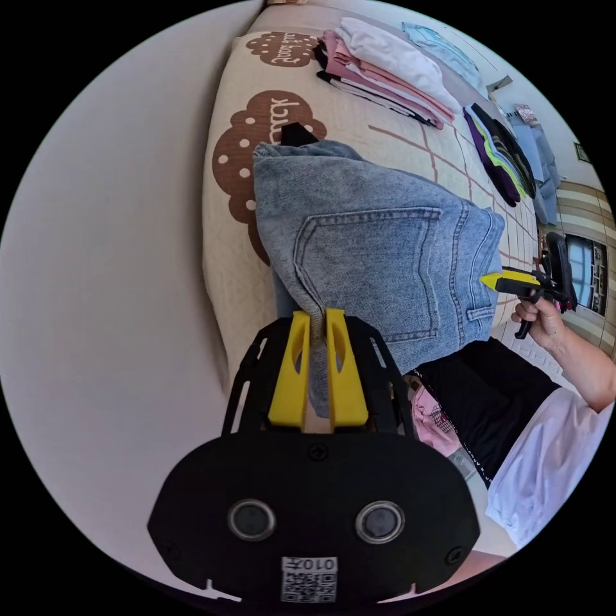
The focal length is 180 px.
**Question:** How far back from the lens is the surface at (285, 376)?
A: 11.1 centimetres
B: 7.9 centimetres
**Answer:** B

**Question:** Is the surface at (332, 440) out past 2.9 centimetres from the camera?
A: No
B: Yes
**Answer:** B

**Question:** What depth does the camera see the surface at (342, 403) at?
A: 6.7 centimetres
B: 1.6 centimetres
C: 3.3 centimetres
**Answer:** A

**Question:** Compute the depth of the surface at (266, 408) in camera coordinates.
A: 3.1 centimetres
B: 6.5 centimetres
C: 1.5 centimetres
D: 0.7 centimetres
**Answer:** B

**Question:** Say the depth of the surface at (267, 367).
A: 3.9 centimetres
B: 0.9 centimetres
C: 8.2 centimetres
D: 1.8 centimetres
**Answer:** C

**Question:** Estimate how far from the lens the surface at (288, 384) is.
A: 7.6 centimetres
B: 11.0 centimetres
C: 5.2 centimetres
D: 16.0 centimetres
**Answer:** A

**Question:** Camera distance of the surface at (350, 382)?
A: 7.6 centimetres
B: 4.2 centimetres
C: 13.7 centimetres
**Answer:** A

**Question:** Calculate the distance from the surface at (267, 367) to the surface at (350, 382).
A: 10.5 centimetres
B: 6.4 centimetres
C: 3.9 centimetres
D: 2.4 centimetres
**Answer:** C

